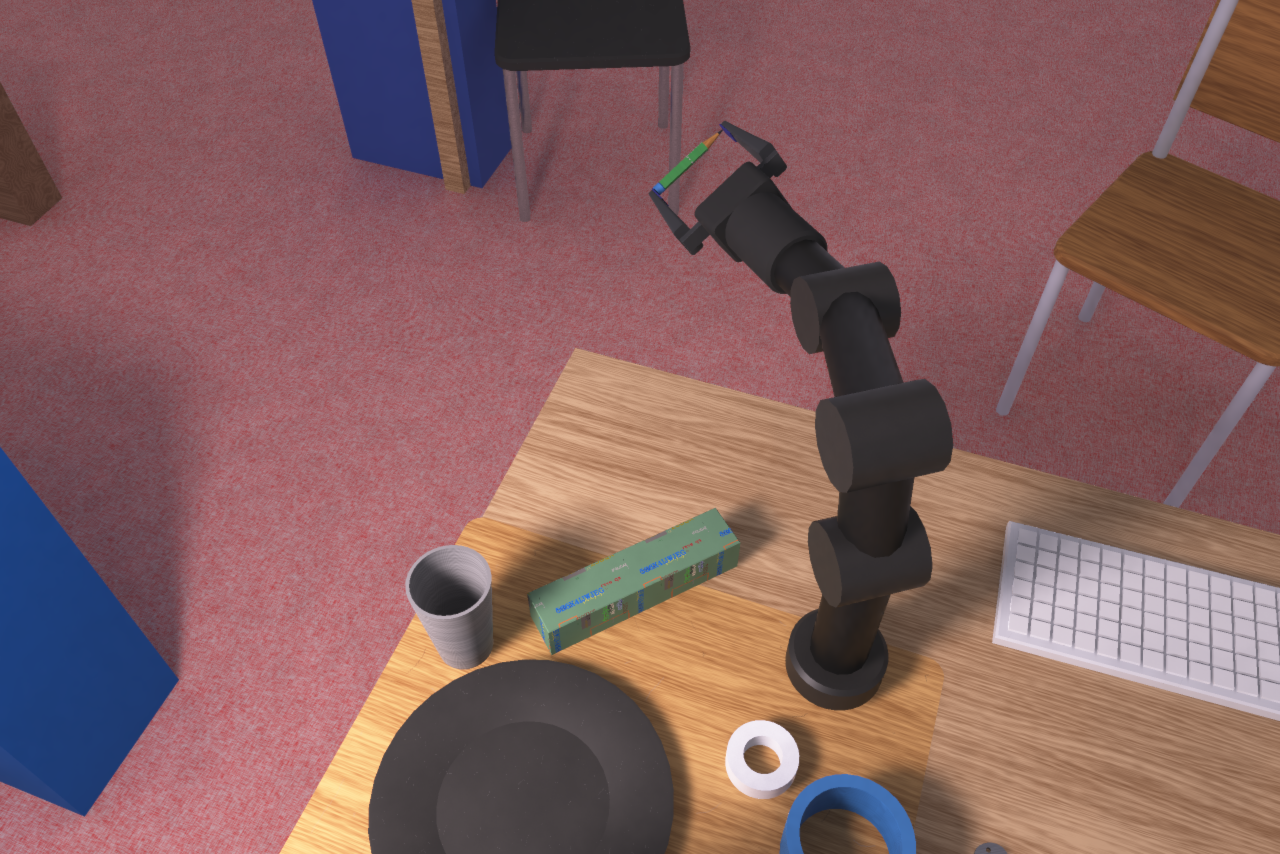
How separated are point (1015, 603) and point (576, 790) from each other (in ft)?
1.380

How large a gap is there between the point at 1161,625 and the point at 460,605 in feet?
2.029

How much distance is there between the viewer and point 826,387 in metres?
2.320

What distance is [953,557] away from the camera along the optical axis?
98.9 cm

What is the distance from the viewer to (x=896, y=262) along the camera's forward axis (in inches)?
101.50

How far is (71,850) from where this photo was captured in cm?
169.3

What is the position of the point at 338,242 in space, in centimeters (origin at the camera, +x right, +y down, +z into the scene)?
(-75.6, -46.2, 262.8)

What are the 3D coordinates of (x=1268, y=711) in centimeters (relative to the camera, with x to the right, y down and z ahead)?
(52.7, 23.9, 87.9)

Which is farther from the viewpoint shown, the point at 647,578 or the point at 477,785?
the point at 647,578

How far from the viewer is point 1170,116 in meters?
2.028

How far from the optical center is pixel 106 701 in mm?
1697

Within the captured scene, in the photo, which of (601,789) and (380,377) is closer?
(601,789)

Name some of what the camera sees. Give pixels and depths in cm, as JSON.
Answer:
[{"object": "box", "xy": [633, 580], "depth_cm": 92.5}]

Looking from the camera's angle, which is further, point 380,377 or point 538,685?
point 380,377

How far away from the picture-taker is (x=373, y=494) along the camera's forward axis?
7.015 feet

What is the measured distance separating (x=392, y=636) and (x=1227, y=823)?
1439 mm

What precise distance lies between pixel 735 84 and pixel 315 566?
1.874 metres

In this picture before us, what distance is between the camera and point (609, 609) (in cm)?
91.7
